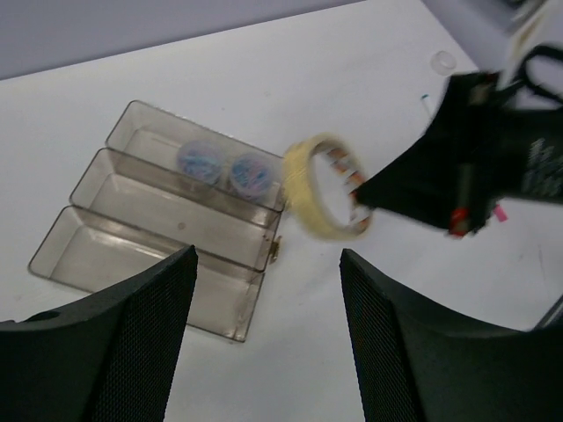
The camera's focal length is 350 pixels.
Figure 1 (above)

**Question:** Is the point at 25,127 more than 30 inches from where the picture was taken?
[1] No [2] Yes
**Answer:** 1

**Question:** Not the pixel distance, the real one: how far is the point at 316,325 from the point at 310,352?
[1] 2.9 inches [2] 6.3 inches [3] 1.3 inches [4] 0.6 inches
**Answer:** 3

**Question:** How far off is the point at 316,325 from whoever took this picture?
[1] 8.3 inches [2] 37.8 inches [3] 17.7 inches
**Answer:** 3

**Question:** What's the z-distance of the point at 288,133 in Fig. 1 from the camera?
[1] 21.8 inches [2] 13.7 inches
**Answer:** 1

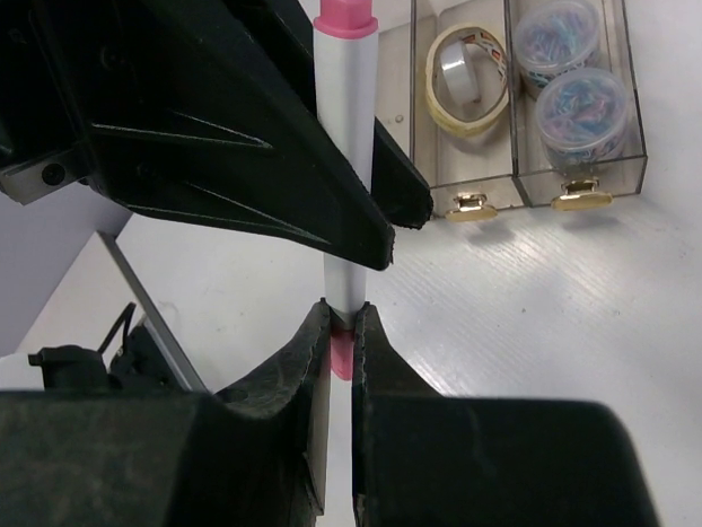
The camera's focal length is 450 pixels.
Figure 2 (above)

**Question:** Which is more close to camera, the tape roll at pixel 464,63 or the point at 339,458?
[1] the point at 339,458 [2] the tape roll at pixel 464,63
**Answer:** 1

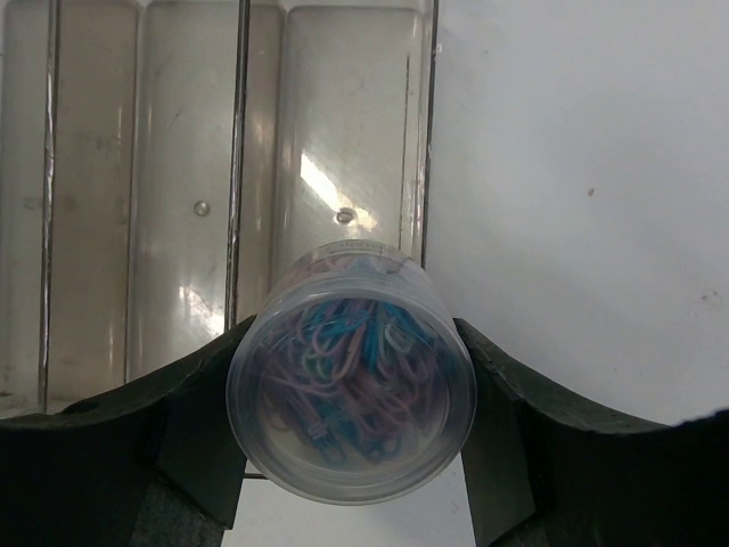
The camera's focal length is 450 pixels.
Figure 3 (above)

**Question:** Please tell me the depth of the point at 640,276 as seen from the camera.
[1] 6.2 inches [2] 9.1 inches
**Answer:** 2

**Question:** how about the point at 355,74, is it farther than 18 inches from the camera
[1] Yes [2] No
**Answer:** 2

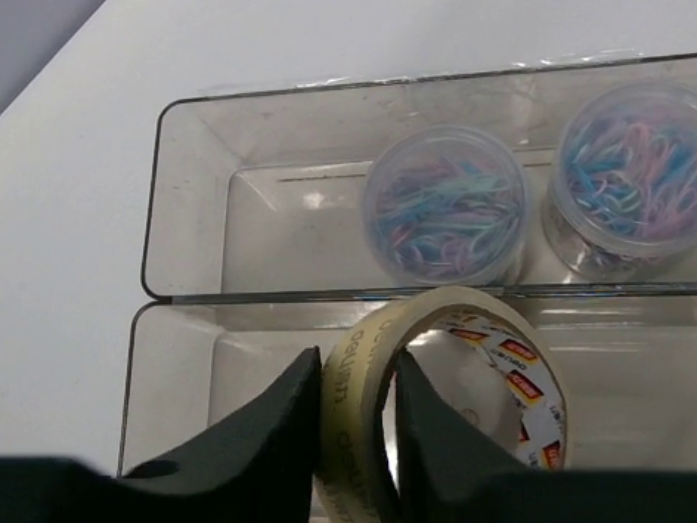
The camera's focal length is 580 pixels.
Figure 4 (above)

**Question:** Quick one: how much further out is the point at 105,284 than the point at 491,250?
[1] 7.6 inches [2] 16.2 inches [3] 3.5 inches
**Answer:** 3

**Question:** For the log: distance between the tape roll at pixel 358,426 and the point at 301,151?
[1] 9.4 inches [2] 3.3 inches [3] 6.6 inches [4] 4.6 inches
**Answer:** 3

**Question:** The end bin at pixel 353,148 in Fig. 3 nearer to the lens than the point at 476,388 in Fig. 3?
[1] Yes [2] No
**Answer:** 2

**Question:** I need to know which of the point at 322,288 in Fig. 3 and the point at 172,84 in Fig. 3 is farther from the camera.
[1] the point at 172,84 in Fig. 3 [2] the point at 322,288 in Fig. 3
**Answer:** 1

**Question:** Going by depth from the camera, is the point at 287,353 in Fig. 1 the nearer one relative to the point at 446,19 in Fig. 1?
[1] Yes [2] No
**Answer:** 1

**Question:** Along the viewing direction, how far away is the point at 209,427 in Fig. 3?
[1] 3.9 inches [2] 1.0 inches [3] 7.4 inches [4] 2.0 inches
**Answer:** 1

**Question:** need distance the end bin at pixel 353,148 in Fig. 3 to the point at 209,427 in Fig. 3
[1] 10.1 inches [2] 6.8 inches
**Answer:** 2

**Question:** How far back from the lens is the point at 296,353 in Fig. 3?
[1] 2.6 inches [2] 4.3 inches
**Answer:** 2

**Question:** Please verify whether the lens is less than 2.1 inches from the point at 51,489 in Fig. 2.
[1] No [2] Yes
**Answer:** 2

